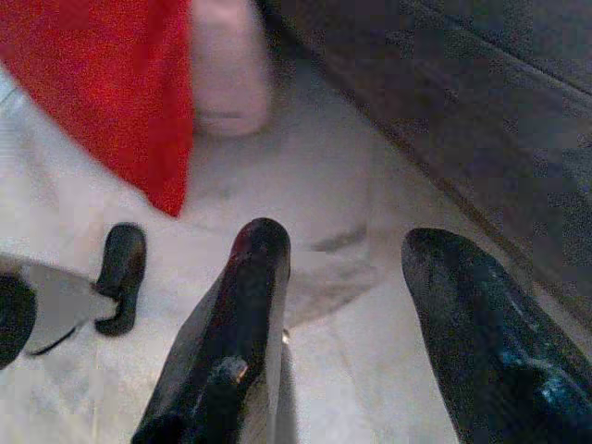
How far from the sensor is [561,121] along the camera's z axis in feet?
0.866

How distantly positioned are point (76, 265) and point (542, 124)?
0.711 meters

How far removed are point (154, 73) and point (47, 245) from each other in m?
0.453

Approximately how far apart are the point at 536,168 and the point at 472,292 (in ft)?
0.963

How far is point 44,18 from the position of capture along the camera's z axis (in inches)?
14.03

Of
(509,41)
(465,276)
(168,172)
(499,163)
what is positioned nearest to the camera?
(465,276)

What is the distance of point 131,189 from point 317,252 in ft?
1.144

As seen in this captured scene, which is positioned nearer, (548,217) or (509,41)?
(509,41)

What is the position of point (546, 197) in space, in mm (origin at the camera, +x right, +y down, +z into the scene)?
(218, -19, 324)

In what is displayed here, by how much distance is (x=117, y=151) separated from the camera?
536mm

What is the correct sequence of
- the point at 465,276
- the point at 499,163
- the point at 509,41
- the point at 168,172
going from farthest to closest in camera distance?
the point at 168,172 > the point at 499,163 > the point at 509,41 > the point at 465,276

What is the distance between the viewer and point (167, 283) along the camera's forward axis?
663 mm

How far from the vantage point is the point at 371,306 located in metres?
0.652

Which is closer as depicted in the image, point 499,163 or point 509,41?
point 509,41

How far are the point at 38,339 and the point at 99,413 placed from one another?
0.328 meters

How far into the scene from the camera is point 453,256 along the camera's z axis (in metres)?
0.079

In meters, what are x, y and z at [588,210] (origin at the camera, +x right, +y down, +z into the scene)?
(0.234, -0.007, 0.298)

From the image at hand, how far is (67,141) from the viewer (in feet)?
2.185

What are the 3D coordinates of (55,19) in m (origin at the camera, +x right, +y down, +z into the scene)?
(-0.225, -0.186, 0.350)

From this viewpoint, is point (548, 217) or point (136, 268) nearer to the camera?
point (548, 217)

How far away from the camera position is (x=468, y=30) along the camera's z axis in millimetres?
260

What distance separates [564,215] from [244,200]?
466mm

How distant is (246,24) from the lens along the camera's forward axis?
38.3cm
